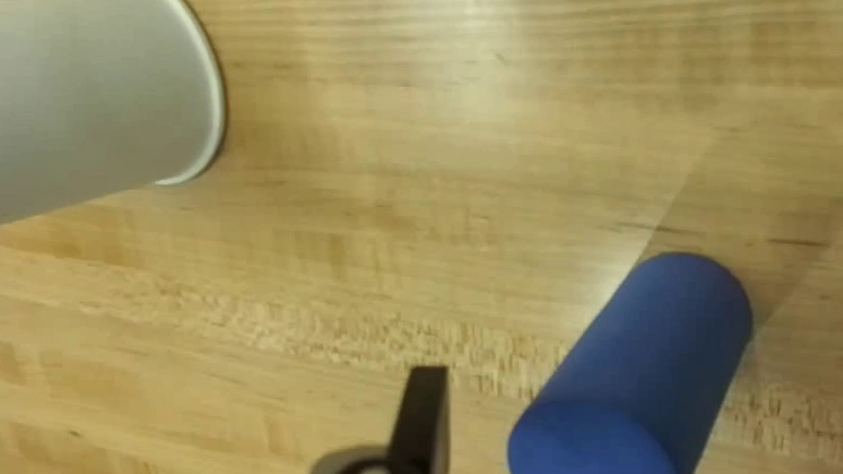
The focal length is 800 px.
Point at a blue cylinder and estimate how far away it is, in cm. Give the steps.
Position in the image: (606, 444)
Edges: (561, 364), (710, 428)
Size in the image = sqrt((710 - 561)^2 + (428 - 364)^2) = 162 px
Real size: about 3.4 cm
Depth = focal length * real size / size in the image = 800 * 3.4 / 162 = 16.8 cm
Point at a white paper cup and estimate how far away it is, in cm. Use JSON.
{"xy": [25, 93], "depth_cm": 21.0}
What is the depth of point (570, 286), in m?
0.23
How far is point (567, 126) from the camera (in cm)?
21.3
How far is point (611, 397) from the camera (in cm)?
15.5
